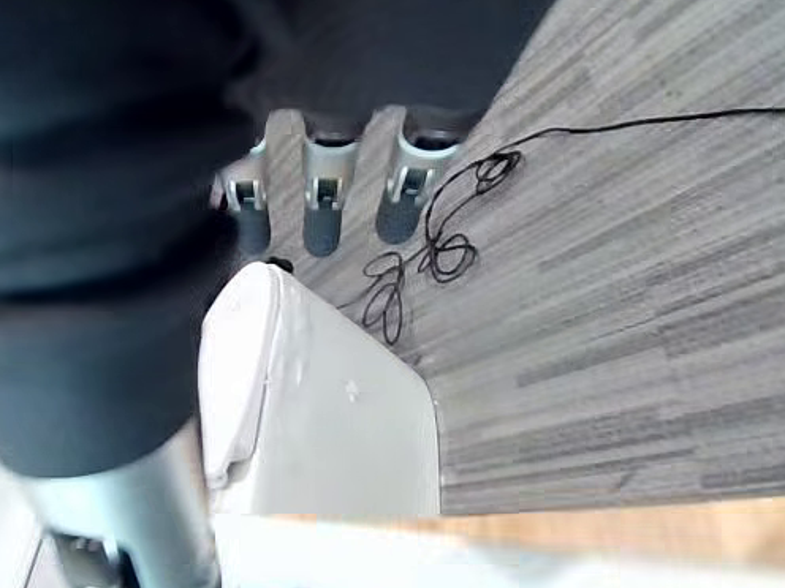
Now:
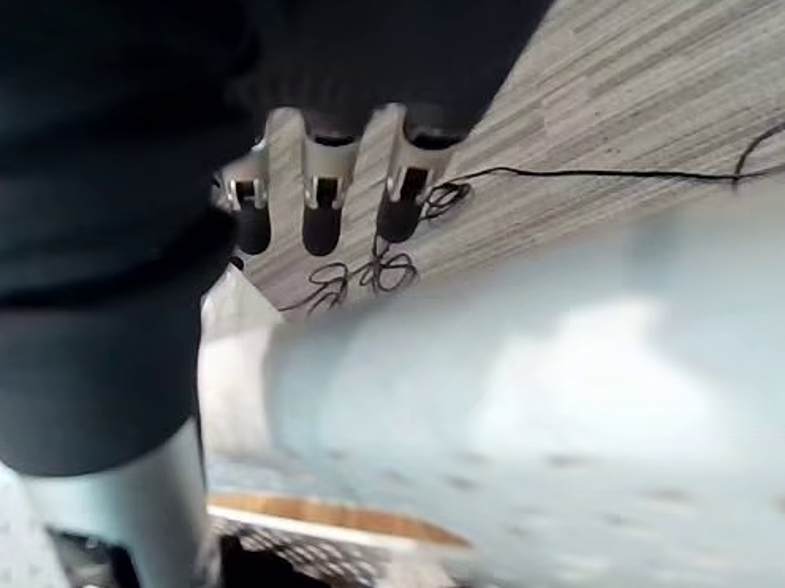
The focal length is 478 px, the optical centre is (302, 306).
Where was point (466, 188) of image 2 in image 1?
[516, 156]
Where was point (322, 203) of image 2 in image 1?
on the gripper
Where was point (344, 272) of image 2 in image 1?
[398, 261]
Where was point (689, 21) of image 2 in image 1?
out of view
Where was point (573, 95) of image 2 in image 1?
[619, 40]
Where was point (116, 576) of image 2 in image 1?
on the gripper
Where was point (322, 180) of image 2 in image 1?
on the gripper
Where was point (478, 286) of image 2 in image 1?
moved
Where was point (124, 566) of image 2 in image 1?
on the gripper
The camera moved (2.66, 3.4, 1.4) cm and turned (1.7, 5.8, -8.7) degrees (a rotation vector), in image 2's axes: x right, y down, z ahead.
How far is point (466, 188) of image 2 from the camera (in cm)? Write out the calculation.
In image 1: (516, 156)
Lens distortion: small
Corrected for the turn = (516, 156) rotated by (-1.7, -5.8, 8.7) degrees = (477, 206)
Disparity in y = 206 − 188 = 18 px
Pixels from centre = 206 − 306 = -100 px
Depth = (focal length × move down − pixels from centre × move ahead) ÷ disparity = (478 × 3.4 − (-100) × 1.4) ÷ 18 = (1625.2 − (-140)) ÷ 18 = 1765.2 ÷ 18 = 98.1 cm
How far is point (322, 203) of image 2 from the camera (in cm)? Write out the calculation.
In image 1: it moves with the camera, so can't triangulate
Estimated depth ≈ 16.1 cm
